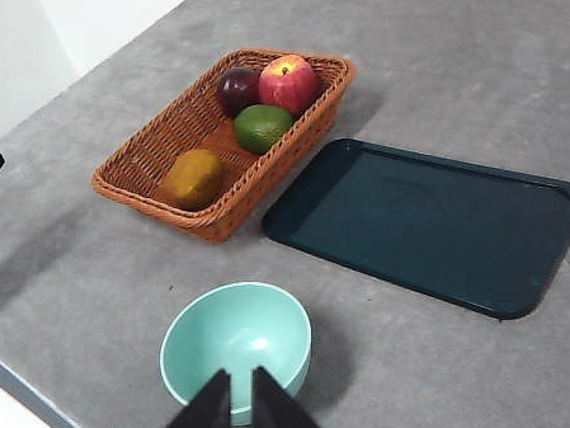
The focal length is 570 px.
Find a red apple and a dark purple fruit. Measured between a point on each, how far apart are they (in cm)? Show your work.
Red apple: at (288, 83), depth ~ 64.2 cm
Dark purple fruit: at (238, 86), depth ~ 68.2 cm
Offset across the image ~ 5.7 cm
Depth offset = 68.2 - 64.2 = 4.0 cm
Distance = sqrt(offset across the image**2 + depth offset**2) = sqrt(5.7**2 + 4.0**2) = 7.0 cm
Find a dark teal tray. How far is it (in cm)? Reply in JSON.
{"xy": [475, 238], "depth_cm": 51.0}
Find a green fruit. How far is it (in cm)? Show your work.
Position in the image: (260, 125)
Edge pixels: (240, 145), (277, 107)
Size in pixels = sqrt((277 - 240)**2 + (145 - 107)**2) = 53 px
Physical size ~ 6.0 cm
Depth = focal length * physical size / size in pixels = 570 * 6.0 / 53 = 64.5 cm
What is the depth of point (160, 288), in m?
0.578
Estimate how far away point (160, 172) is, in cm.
69.3
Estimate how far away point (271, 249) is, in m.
0.575
